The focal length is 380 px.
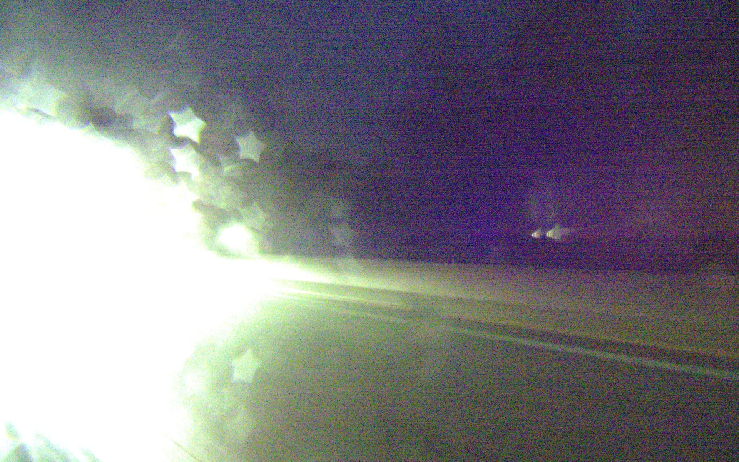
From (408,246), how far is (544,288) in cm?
377

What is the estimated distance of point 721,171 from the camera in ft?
91.1

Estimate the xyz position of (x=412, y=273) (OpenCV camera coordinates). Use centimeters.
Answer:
(94, 84, 750)

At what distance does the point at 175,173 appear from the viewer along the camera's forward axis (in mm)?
4035

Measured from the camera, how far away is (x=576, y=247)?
742 centimetres

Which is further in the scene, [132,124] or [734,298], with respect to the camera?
[734,298]

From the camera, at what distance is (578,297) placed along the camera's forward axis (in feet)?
18.5

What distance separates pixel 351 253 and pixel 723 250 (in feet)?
22.2

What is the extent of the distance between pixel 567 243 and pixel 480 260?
2.30m

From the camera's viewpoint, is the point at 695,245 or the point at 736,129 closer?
the point at 695,245

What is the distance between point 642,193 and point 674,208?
5229 mm

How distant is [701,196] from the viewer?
1169 inches

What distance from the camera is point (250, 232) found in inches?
605

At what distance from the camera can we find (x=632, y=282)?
520 cm

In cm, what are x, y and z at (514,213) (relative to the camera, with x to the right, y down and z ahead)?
(1335, -135, 3404)

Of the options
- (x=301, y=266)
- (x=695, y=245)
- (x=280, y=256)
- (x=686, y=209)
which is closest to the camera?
(x=695, y=245)

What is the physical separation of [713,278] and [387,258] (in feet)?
16.5

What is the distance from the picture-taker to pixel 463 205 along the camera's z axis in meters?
38.4

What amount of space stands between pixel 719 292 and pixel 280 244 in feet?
33.5

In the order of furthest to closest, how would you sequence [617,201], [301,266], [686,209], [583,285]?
[617,201]
[686,209]
[301,266]
[583,285]

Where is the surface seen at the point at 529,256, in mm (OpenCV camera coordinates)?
(3131, 488, 7274)

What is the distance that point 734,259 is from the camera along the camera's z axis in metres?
5.97

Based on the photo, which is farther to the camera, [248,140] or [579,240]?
[579,240]
